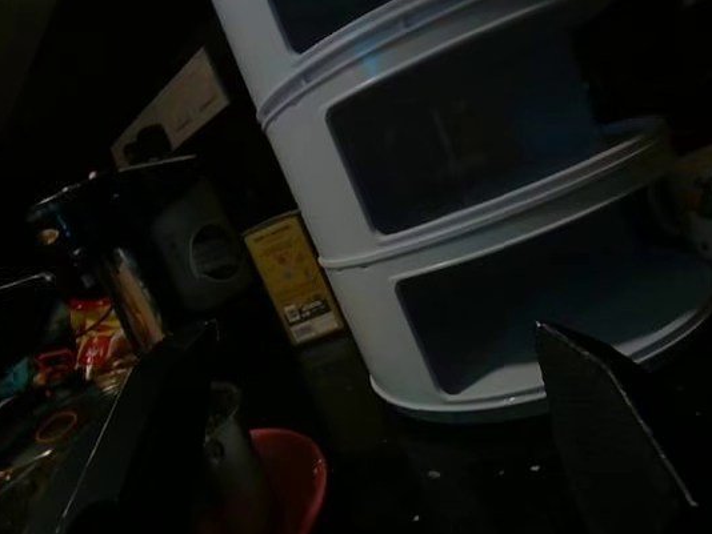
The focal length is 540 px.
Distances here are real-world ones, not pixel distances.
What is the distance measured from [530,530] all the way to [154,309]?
44.4 cm

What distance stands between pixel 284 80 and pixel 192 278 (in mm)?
325

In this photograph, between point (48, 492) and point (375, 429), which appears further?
point (375, 429)

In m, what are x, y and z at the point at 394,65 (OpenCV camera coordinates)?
(0.018, -0.100, 0.266)

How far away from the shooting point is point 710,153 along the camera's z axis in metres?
0.335

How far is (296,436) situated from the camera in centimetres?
33.9

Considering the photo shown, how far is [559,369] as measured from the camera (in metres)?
0.099

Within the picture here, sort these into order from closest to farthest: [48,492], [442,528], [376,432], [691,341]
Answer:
[48,492]
[442,528]
[691,341]
[376,432]

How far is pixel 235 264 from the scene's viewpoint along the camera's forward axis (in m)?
0.598

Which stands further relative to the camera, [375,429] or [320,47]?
[375,429]

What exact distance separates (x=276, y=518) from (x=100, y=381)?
21.85 inches

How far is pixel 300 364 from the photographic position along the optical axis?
560 mm

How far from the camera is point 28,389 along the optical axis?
91.6 cm

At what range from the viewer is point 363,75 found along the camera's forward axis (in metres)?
0.272

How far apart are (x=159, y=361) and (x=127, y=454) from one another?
0.064 feet

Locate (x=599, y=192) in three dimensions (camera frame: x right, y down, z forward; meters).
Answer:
(0.120, -0.037, 0.271)

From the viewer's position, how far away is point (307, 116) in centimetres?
29.8

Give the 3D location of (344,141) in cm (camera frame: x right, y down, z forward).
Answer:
(-0.7, -6.9, 29.4)

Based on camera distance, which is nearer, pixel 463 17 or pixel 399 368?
pixel 463 17

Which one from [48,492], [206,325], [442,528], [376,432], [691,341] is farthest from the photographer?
[376,432]

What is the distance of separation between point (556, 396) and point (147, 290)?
1.700 feet

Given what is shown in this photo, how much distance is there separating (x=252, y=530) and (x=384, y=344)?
12.6 cm

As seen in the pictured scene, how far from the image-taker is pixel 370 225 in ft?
0.981
